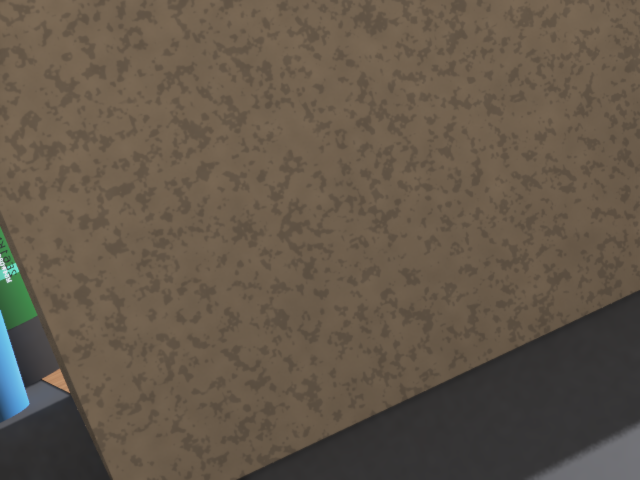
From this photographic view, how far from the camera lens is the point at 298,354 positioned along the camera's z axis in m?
0.416

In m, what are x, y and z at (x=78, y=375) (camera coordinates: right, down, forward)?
(-0.083, 0.047, 0.394)

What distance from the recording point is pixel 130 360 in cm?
39.9

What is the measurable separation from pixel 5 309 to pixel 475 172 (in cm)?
43.5

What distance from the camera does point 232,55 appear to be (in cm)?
40.6

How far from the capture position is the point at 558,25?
0.442 meters

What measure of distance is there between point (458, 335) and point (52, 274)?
0.152 m

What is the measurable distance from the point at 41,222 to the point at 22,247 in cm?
1.1

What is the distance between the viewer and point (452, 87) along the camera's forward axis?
431mm

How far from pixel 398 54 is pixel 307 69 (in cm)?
3.6

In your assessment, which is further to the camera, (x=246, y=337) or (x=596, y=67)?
(x=596, y=67)

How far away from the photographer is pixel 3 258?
77.4cm

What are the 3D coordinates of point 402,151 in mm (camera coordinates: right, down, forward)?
(31, -33, 426)

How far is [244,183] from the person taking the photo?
1.342 feet

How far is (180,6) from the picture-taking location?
0.401 m

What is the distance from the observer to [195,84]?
1.322 ft

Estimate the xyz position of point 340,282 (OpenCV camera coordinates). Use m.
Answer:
(0.008, 0.016, 0.420)

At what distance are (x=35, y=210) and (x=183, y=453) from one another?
0.327ft

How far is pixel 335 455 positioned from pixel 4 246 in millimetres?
442

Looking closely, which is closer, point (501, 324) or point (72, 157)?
point (72, 157)

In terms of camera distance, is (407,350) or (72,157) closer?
(72,157)
